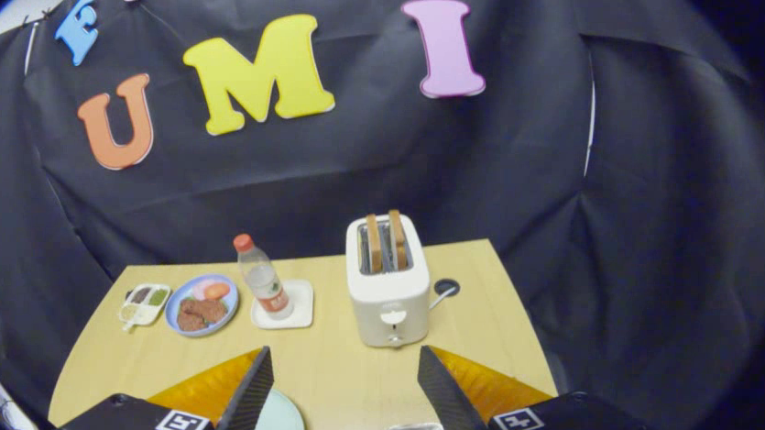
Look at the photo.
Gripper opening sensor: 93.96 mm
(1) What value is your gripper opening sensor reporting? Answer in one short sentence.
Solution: The gripper opening sensor reads 93.96 mm.
(2) Now find how far the wooden table @ 340,403 is from the small divided tray @ 144,304. Measure in metres. A rough figure will do.
Solution: The direct distance between the small divided tray @ 144,304 and the wooden table @ 340,403 works out to 0.58 m.
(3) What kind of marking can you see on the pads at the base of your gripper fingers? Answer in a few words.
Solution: Black-and-white square fiducial markers
(4) How wide is the white toaster @ 387,297 from the gripper's point of view in metres? A rough figure will do.
Solution: The white toaster @ 387,297 is approximately 0.12 m in width.
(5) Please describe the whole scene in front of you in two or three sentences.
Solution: A light wood table stands in front of a black fabric backdrop decorated with large colourful letters. On the table are a white toaster with two slices of bread, a red-capped bottle on a white square dish, a plate of food and a small divided tray. My two gripper fingers reach in from the bottom of the view, with part of a pale green round item between them.
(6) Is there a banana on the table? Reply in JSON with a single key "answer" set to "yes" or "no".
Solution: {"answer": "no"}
(7) What's the 3D distance the object @ 288,309 to the white toaster @ 387,297 in metres? A rough figure will do.
Solution: The white toaster @ 387,297 lies at a distance from the object @ 288,309 of about 0.27 m.
